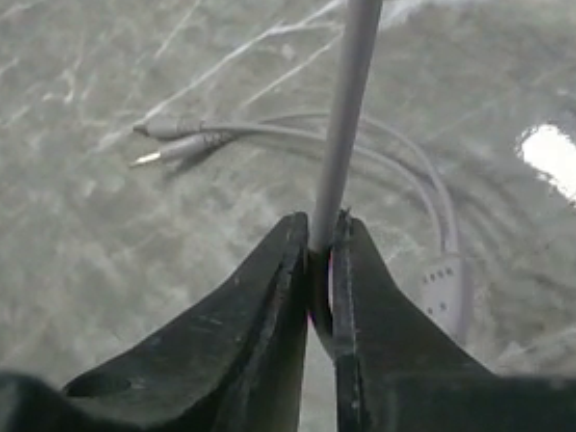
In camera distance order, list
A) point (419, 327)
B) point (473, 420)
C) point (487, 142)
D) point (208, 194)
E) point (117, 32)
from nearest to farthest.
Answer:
point (473, 420)
point (419, 327)
point (487, 142)
point (208, 194)
point (117, 32)

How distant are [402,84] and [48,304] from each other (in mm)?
192

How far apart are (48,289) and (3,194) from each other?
0.252 feet

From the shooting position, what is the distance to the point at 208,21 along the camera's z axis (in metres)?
0.394

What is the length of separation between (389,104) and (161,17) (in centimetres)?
15.7

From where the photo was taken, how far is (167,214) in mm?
364

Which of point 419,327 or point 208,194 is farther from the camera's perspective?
point 208,194

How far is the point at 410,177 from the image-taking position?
0.973 feet

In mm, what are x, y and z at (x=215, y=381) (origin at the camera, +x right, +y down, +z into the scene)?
(-7, 16, 82)

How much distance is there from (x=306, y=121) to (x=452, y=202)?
0.079 metres

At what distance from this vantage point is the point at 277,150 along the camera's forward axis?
0.340 m

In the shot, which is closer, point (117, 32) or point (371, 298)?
point (371, 298)

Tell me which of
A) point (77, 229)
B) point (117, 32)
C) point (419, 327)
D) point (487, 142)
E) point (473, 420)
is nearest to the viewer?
point (473, 420)

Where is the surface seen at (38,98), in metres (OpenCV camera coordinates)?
(-0.135, -0.065, 0.452)

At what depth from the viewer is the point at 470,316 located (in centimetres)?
26.7

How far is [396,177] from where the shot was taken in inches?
11.89

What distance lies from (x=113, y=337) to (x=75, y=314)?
2.8cm

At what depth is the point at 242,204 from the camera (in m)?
0.340

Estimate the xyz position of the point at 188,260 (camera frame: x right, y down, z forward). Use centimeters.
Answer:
(-4.1, 1.8, 34.6)

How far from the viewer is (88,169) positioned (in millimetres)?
405

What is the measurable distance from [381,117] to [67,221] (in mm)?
170

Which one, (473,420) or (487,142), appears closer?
(473,420)

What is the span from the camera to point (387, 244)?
294mm
